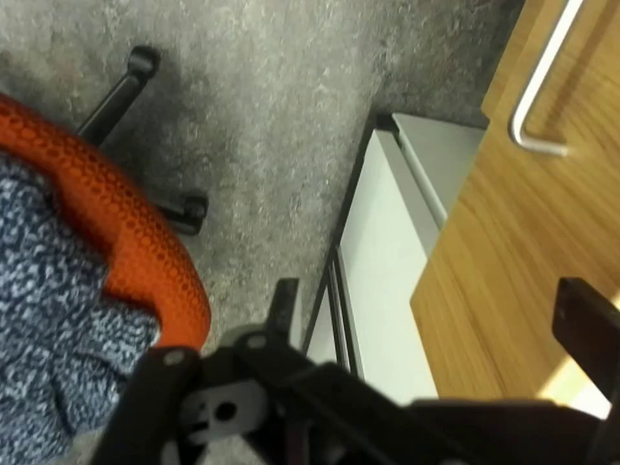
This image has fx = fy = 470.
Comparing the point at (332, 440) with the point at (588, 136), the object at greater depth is the point at (588, 136).
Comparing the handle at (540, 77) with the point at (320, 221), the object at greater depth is the point at (320, 221).
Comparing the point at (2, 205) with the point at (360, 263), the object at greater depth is the point at (360, 263).
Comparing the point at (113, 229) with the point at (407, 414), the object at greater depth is the point at (113, 229).
